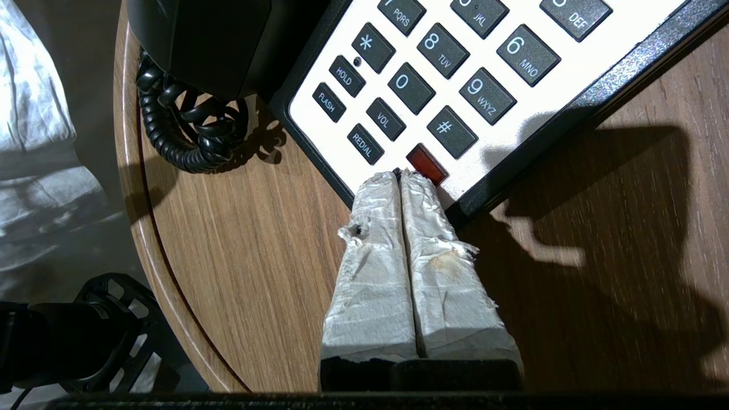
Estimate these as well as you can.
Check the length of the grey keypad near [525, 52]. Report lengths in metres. 0.015 m
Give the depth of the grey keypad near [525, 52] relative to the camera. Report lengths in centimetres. 10.0 cm
